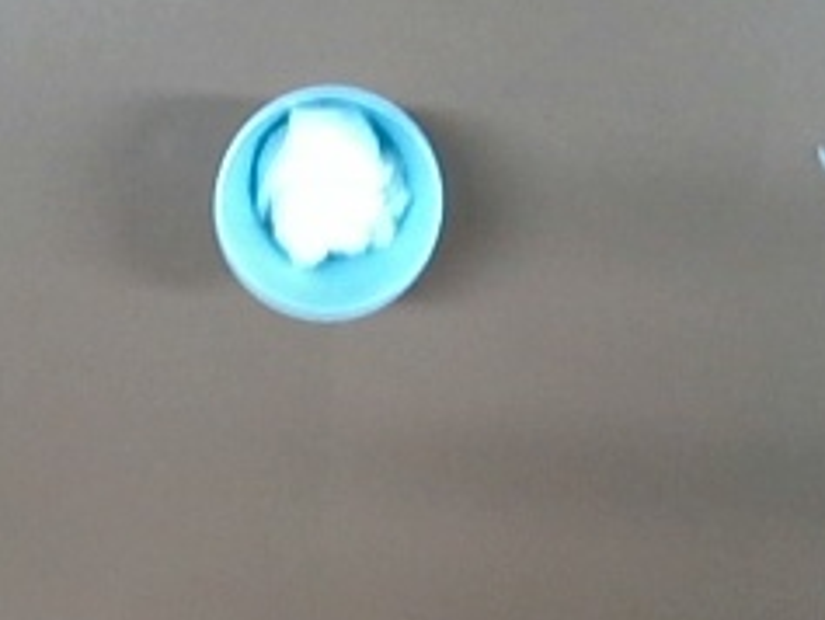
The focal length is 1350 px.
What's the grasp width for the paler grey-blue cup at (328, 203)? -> Roughly 8.4cm.
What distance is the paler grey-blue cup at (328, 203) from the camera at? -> Roughly 50.1cm.
